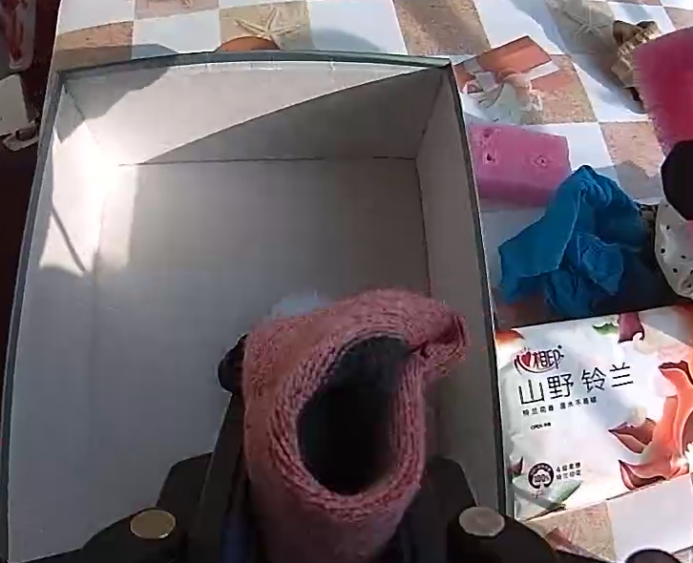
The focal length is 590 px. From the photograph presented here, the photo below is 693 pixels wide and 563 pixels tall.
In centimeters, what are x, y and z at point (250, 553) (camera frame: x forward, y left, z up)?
(8.9, 1.5, -4.5)

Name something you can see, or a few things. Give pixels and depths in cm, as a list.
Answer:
- pink knitted hat [342,425]: 9.6 cm
- open white cardboard box [232,224]: 34.4 cm

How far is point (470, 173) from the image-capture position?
10.21 inches

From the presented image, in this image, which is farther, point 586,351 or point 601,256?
point 601,256

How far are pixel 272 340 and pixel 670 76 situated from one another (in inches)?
4.29

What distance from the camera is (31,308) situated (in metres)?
0.235

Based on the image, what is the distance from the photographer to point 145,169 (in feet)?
1.155

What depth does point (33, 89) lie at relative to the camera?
0.791m

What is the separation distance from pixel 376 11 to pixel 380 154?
0.130 m

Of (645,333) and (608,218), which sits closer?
(645,333)

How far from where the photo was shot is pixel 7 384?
0.211 m

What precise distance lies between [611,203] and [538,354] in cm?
10.5

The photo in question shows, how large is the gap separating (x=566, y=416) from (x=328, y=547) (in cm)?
21.3

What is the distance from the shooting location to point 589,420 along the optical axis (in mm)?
261

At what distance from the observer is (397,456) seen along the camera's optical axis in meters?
0.084

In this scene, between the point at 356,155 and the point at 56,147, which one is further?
the point at 356,155

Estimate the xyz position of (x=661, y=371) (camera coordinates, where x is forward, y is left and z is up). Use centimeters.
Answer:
(27.0, -16.3, -4.7)

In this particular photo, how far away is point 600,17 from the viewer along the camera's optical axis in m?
0.429
